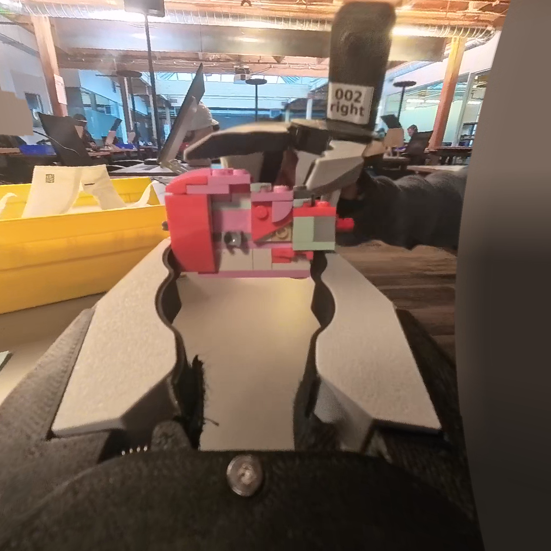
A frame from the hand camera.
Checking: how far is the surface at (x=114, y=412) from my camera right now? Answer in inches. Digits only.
2.4
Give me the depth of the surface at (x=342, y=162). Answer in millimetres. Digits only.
178
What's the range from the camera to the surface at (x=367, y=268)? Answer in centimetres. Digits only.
217.7
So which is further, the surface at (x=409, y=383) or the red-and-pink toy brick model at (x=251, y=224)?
red-and-pink toy brick model at (x=251, y=224)
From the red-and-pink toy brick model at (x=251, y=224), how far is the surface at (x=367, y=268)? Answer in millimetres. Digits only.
2164
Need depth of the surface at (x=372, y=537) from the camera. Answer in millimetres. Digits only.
46
